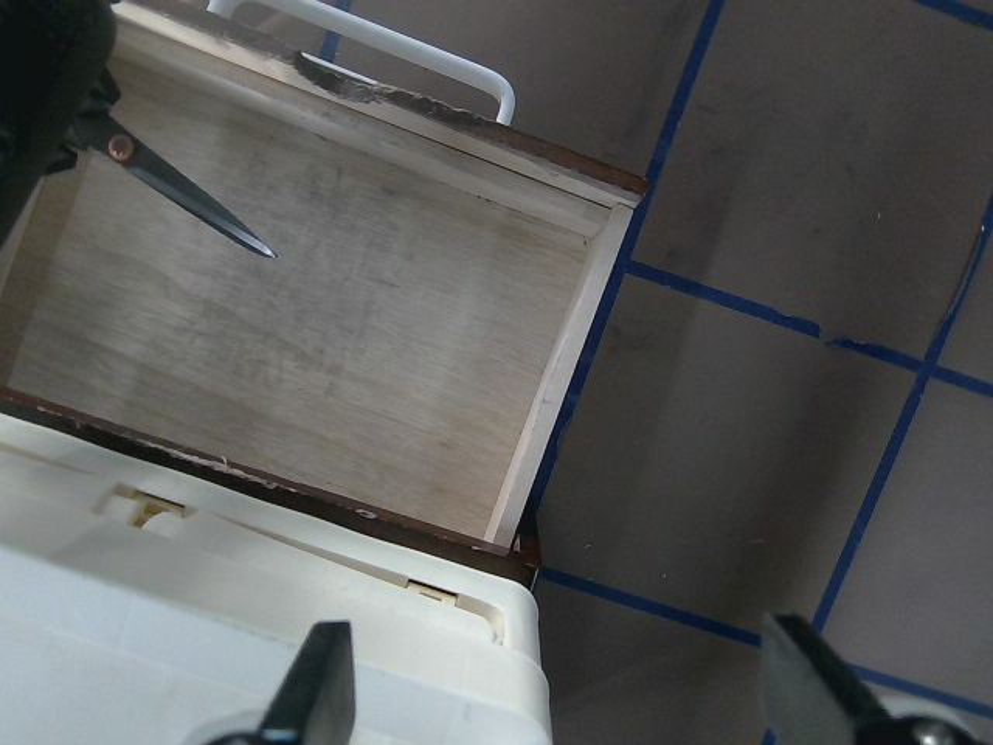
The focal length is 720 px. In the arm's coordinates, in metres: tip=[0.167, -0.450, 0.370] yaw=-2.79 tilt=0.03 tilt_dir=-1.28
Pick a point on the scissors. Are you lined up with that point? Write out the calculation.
Scissors: pixel (95, 131)
Spot straight below the gripper: (527, 462)
Offset right in the picture ≈ -0.177 m
Offset up in the picture ≈ 0.152 m
Picture right, in the arm's axes = (cos(yaw), sin(yaw)) = (cos(-2.79), sin(-2.79)) = (-0.939, -0.344)
Picture up, in the arm's axes = (-sin(yaw), cos(yaw)) = (0.344, -0.939)
Move = offset right * picture right + offset up * picture up = -0.177 * (-0.939, -0.344) + 0.152 * (0.344, -0.939) = (0.218, -0.082) m
Target = tip + move = (0.167, -0.450) + (0.218, -0.082) = (0.385, -0.532) m
Length of the move = sqrt(0.218^2 + (-0.082)^2) = 0.233 m
Lined up (within 0.02 m)? 0.233 >= 0.02, so no
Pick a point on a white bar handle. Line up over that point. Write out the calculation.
White bar handle: pixel (388, 45)
Spot straight below the gripper: (527, 462)
Offset right in the picture ≈ -0.066 m
Offset up in the picture ≈ 0.212 m
Picture right, in the arm's axes = (cos(yaw), sin(yaw)) = (cos(-2.79), sin(-2.79)) = (-0.939, -0.344)
Picture up, in the arm's axes = (-sin(yaw), cos(yaw)) = (0.344, -0.939)
Move = offset right * picture right + offset up * picture up = -0.066 * (-0.939, -0.344) + 0.212 * (0.344, -0.939) = (0.135, -0.176) m
Target = tip + move = (0.167, -0.450) + (0.135, -0.176) = (0.302, -0.626) m
Length of the move = sqrt(0.135^2 + (-0.176)^2) = 0.222 m
Already lined up (within 0.02 m)? 0.222 >= 0.02, so no
